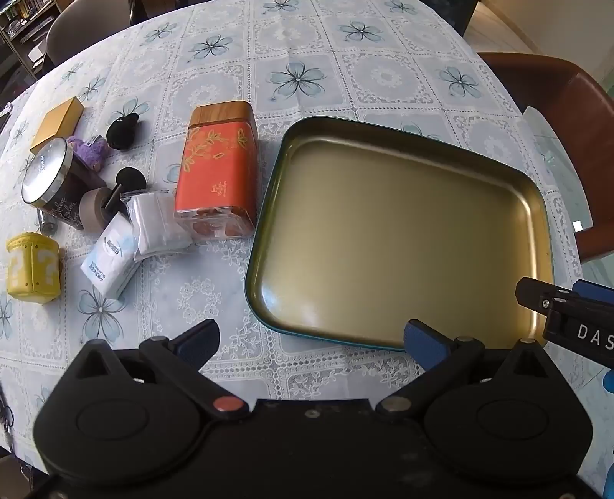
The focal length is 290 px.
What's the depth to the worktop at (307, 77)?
327 millimeters.
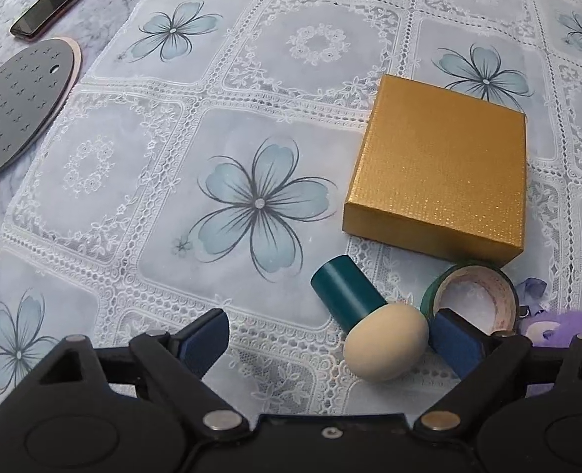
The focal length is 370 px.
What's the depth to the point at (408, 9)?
250 millimeters.
